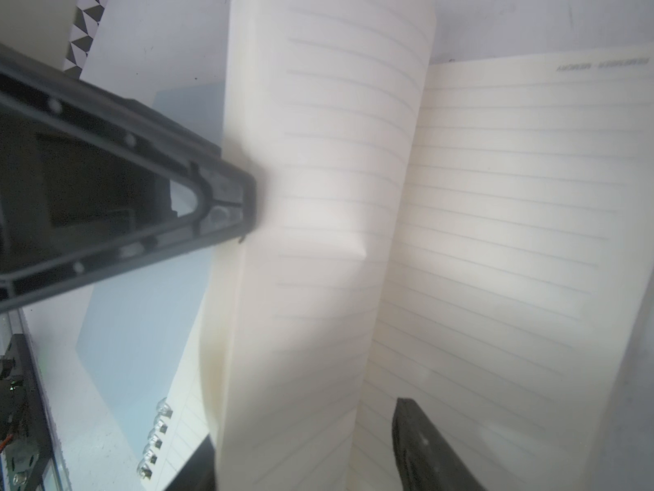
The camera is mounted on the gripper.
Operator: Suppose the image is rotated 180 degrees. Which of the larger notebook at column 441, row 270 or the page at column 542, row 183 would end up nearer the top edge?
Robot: the larger notebook
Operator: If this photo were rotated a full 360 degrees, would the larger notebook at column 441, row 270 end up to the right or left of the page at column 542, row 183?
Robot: left
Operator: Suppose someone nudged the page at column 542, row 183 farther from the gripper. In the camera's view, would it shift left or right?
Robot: right
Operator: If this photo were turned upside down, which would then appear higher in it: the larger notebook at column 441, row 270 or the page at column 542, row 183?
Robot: the larger notebook
